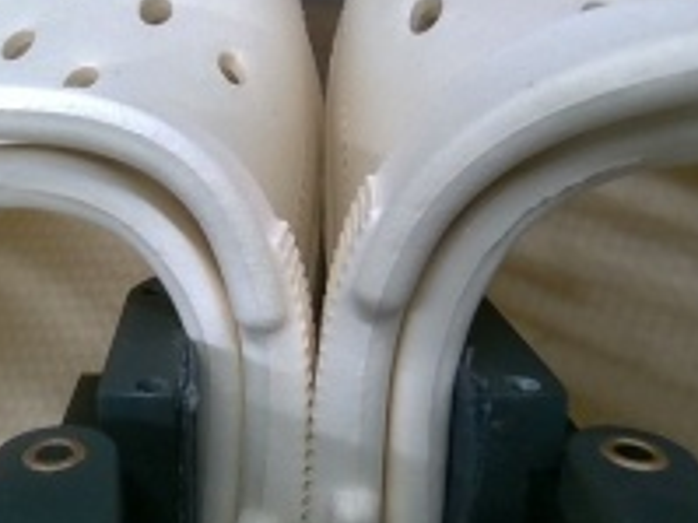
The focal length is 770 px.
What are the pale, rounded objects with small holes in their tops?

A pair of clogs

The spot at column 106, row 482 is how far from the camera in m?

~0.061 metres.

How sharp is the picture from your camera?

It is somewhat soft and blurry, with little fine detail.

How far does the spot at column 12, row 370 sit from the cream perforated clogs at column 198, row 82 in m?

~0.119 metres.

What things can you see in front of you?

Two cream clogs, dark gripper parts, a yellowish surface

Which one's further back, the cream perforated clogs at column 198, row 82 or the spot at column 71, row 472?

The cream perforated clogs at column 198, row 82.

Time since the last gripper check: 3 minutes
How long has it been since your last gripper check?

3 minutes

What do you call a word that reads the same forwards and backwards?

A palindrome

